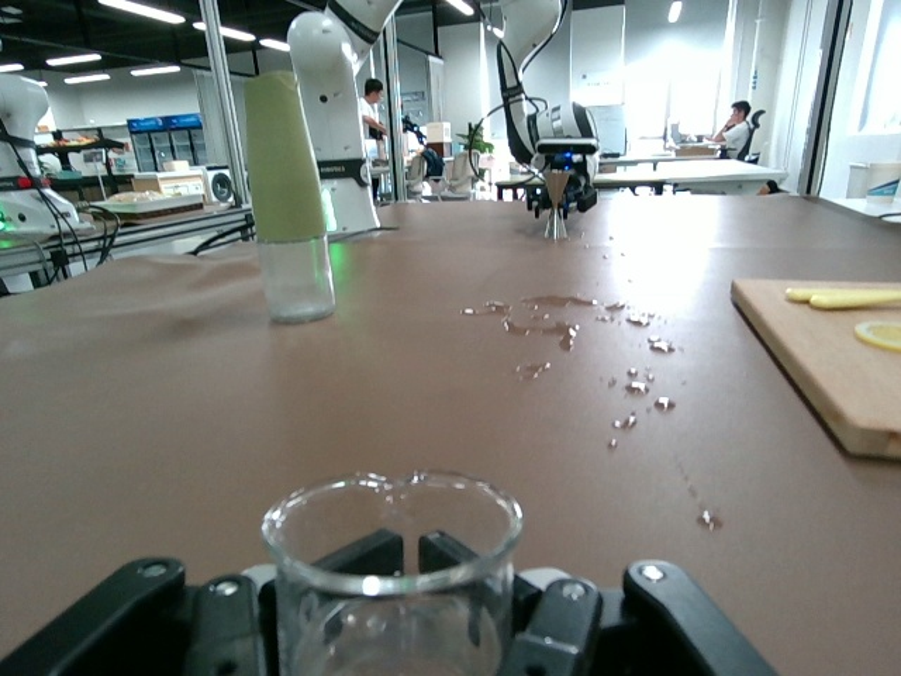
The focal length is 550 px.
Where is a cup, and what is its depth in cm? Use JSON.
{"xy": [396, 566], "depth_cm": 13.3}
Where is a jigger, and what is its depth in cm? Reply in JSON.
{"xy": [555, 179], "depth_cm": 94.7}
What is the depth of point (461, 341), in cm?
48.7
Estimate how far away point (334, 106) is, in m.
1.00
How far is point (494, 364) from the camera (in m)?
0.43
